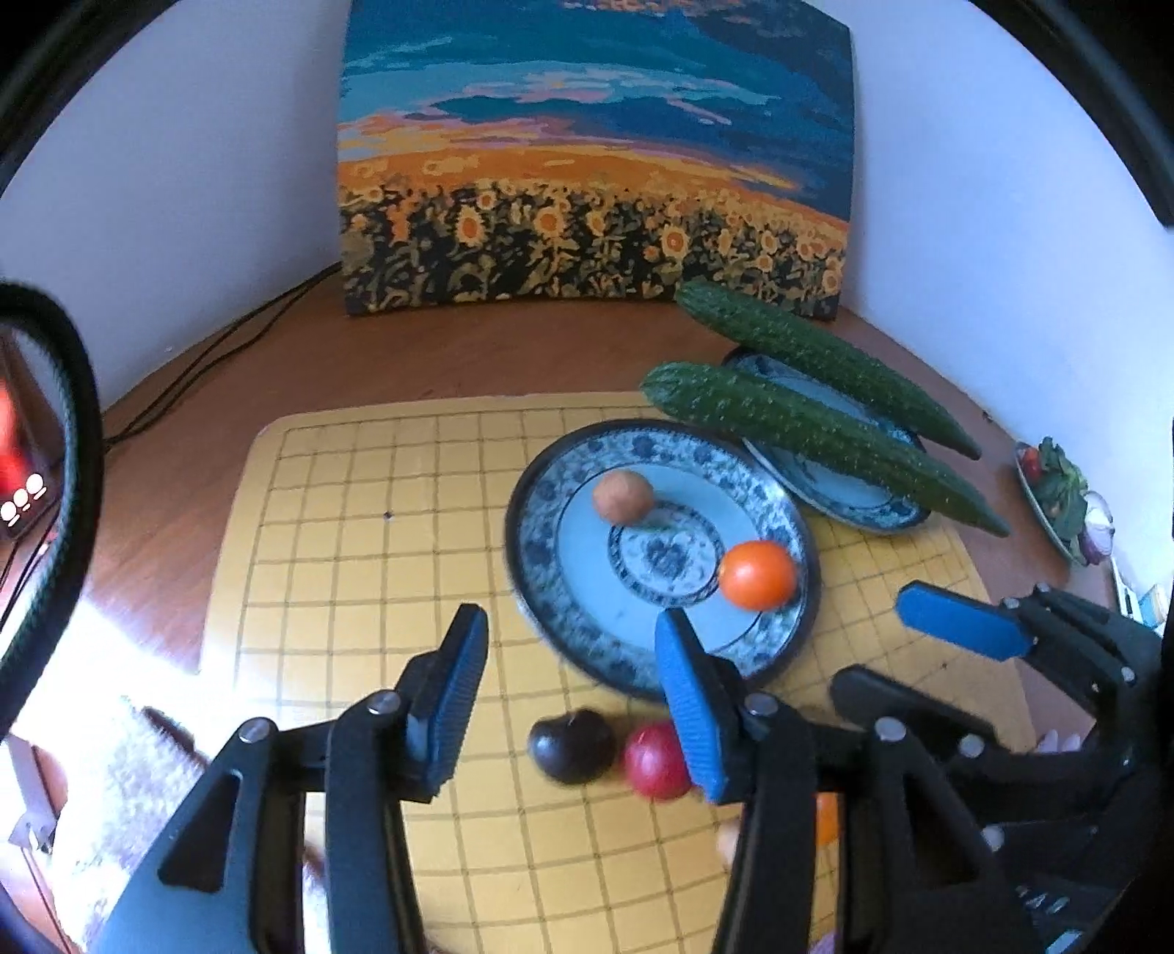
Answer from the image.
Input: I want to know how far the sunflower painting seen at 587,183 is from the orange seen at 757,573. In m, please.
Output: ~0.310 meters.
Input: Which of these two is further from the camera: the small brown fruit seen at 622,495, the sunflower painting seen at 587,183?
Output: The sunflower painting.
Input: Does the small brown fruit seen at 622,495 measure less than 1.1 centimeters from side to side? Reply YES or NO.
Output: NO.
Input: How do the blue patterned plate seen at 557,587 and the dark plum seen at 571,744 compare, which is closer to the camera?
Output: The dark plum.
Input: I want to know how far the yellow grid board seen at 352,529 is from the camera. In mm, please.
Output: ~193 millimeters.
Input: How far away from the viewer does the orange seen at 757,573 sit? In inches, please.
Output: ~6.7 inches.
